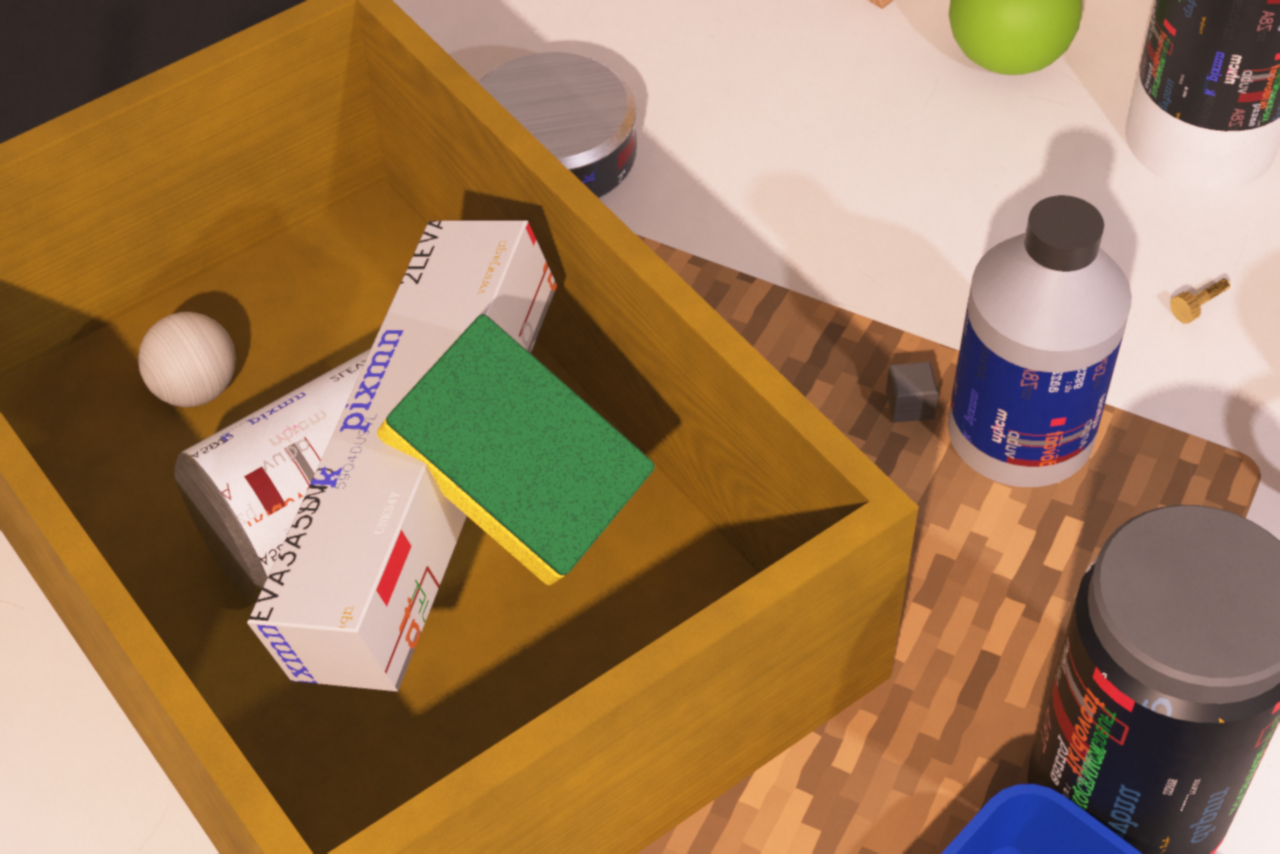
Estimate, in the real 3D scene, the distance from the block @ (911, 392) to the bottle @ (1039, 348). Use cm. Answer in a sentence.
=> The bottle @ (1039, 348) lies at a distance from the block @ (911, 392) of about 9.2 cm.
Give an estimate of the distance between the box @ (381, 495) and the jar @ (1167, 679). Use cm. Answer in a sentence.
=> The actual distance between the box @ (381, 495) and the jar @ (1167, 679) is close to 28.5 cm.
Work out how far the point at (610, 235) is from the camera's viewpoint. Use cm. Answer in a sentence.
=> The camera is separated from the point at (610, 235) by 81.4 cm.
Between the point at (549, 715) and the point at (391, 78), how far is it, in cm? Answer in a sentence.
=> The point at (549, 715) lies at a distance from the point at (391, 78) of about 36.5 cm.
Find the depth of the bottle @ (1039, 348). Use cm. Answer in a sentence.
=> The distance between the lens and the bottle @ (1039, 348) is 80.9 cm.
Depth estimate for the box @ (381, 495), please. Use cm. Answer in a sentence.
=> Along the camera's viewing axis, the box @ (381, 495) is 73.4 cm out.
